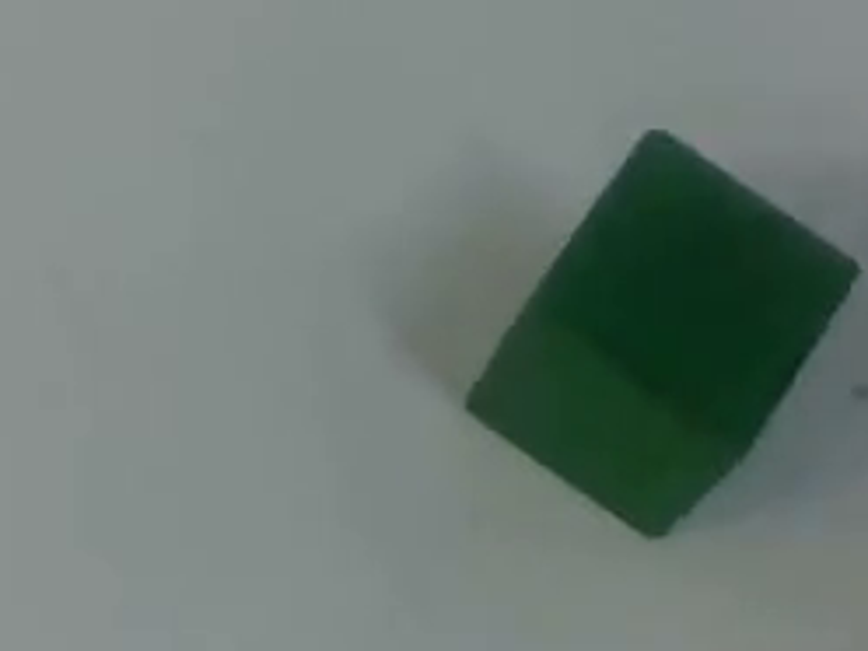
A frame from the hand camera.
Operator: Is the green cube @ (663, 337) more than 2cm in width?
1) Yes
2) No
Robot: 1
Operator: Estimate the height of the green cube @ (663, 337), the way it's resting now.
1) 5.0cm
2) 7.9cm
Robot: 1
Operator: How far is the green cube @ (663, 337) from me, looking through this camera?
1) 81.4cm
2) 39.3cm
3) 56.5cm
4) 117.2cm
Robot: 2
